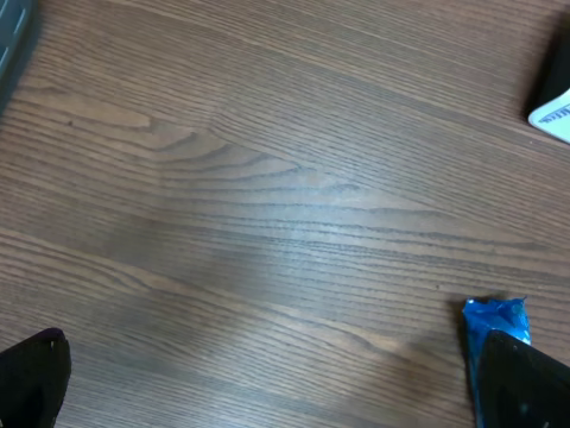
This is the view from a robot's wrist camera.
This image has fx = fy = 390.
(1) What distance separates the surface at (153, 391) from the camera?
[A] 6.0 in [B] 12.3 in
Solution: B
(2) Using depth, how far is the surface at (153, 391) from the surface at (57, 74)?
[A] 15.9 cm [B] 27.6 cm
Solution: B
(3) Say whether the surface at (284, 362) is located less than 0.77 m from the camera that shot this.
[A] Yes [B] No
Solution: A
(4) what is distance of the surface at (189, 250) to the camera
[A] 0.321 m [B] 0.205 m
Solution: A
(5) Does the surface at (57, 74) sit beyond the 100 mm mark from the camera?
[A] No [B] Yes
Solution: B
